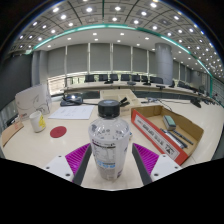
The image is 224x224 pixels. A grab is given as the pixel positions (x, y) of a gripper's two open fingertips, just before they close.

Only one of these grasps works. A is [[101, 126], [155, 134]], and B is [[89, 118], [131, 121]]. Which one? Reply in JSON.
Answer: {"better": "B", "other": "finger_hits_object"}

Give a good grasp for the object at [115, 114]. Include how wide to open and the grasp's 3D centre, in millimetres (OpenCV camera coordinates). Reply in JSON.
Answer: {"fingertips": [[85, 119], [133, 127]], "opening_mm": 75, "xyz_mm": [-8, 17, 126]}

